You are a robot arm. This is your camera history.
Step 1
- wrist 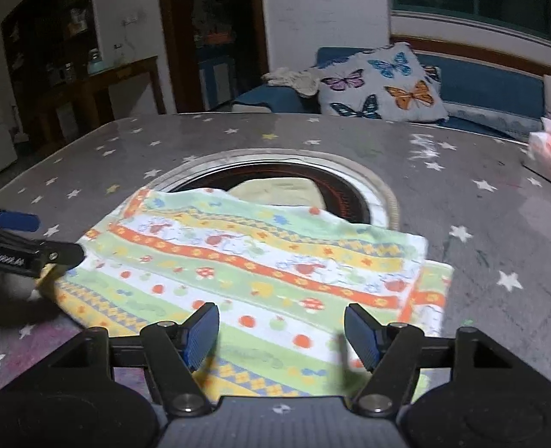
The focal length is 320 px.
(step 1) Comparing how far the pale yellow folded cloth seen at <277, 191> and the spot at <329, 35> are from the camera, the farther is the spot at <329, 35>.
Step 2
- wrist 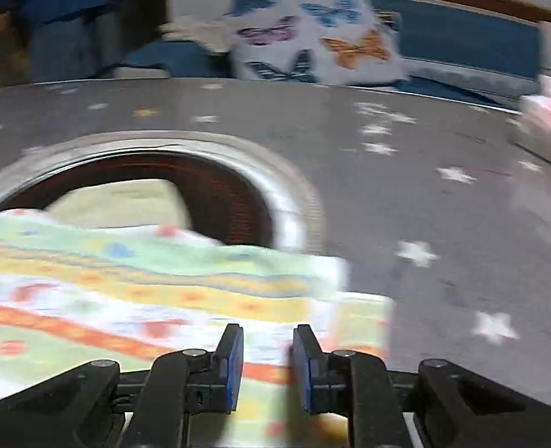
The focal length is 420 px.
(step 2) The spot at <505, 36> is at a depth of 1.455 m.
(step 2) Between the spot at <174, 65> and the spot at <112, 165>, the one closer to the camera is the spot at <112, 165>.
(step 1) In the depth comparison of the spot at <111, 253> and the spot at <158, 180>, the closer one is the spot at <111, 253>.
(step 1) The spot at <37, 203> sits 0.401 m from the camera.
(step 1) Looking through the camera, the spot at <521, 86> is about 1.250 m away.
